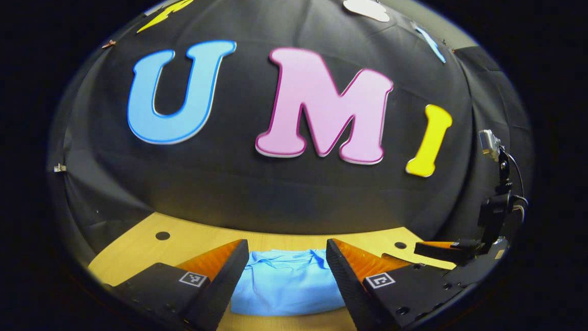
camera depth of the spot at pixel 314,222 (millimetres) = 468
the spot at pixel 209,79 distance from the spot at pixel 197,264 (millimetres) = 395
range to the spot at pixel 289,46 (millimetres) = 298
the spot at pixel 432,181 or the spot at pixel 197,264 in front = spot at pixel 197,264
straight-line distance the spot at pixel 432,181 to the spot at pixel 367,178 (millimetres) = 337
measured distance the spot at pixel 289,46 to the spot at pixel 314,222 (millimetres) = 555
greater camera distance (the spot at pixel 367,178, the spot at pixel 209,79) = spot at pixel 367,178
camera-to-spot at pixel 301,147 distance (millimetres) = 374
